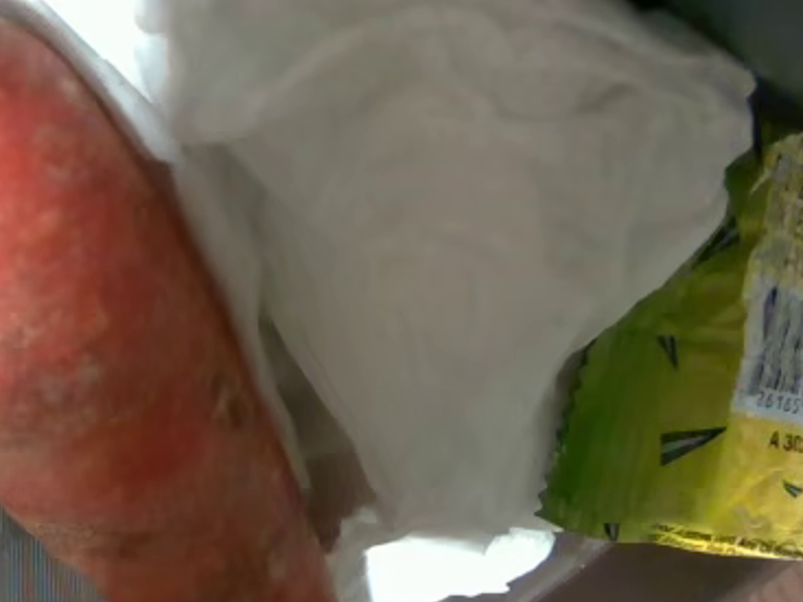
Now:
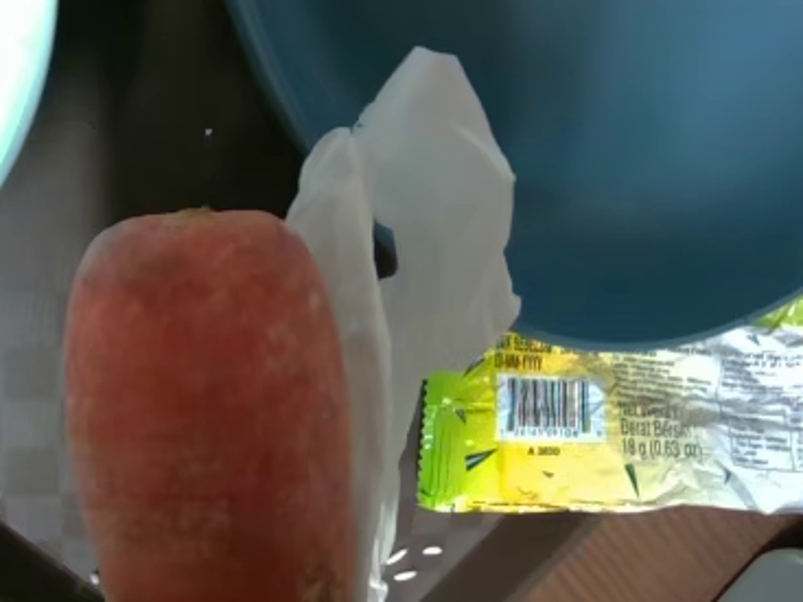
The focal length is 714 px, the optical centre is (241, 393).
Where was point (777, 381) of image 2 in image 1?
out of view
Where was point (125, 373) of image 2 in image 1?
moved
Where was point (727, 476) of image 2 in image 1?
out of view
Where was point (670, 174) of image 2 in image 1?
out of view
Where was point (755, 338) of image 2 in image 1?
out of view
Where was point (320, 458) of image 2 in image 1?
on the gripper
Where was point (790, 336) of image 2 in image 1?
out of view
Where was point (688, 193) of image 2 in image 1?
out of view
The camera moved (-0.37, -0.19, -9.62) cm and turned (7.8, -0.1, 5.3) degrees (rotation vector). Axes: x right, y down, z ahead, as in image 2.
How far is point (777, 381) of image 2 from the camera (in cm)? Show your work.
In image 1: out of view, so can't triangulate
Depth ≈ 19.4 cm
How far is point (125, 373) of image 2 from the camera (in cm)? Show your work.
In image 1: it moved, so can't triangulate
Depth ≈ 6.5 cm
